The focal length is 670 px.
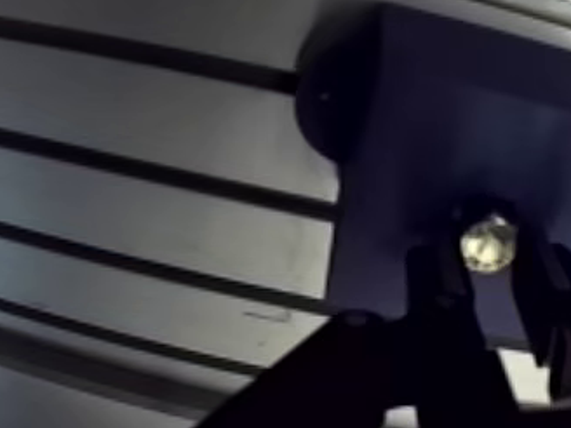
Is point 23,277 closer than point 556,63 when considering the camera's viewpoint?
No

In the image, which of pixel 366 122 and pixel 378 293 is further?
pixel 378 293

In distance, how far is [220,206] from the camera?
0.270 meters

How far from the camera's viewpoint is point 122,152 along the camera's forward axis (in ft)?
0.861

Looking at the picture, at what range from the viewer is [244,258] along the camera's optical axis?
0.283 metres

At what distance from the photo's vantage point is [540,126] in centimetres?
15.8

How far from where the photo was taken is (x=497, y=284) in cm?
18.1

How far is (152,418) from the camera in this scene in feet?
1.094

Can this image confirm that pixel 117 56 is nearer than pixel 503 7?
No

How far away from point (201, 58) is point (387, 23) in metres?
0.080

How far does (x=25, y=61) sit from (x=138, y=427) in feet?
0.648

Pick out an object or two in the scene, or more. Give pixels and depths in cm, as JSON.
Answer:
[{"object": "dark blue block", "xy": [479, 115], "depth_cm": 15.9}]

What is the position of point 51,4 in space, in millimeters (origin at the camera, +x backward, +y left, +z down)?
(-232, 90, -77)

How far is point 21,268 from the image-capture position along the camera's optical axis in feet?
1.006

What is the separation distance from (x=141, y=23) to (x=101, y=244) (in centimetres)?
10.5

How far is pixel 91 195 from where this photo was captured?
27.7cm

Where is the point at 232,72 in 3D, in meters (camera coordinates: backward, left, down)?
(-0.245, 0.020, -0.052)

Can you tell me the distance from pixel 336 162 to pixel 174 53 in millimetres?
74
